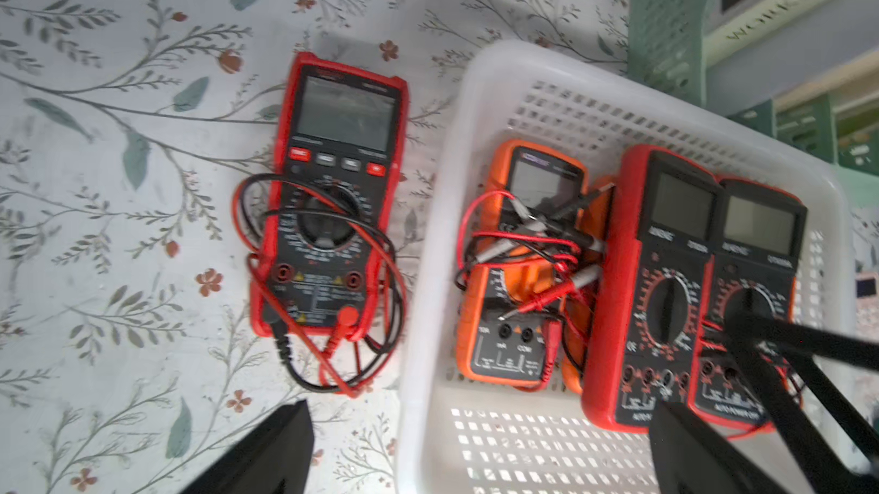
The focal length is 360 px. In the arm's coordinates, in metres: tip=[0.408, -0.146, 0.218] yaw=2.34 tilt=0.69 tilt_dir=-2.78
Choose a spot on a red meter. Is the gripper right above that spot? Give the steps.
Red meter: at (331, 207)
Spot straight below the gripper: (416, 350)
Gap right in the picture ~ -0.048 m
Gap up in the picture ~ 0.076 m
Picture right, in the arm's axes = (cos(yaw), sin(yaw)) = (cos(2.34), sin(2.34)) = (-0.696, 0.718)
Picture up, in the arm's axes = (-sin(yaw), cos(yaw)) = (-0.718, -0.696)
Move = gap right * picture right + gap up * picture up = -0.048 * (-0.696, 0.718) + 0.076 * (-0.718, -0.696) = (-0.021, -0.087) m
Goal = tip + move = (0.408, -0.146) + (-0.021, -0.087) = (0.387, -0.233) m
Distance to move = sqrt((-0.021)**2 + (-0.087)**2) = 0.089 m
Lined up (within 0.02 m)? 0.089 >= 0.02, so no
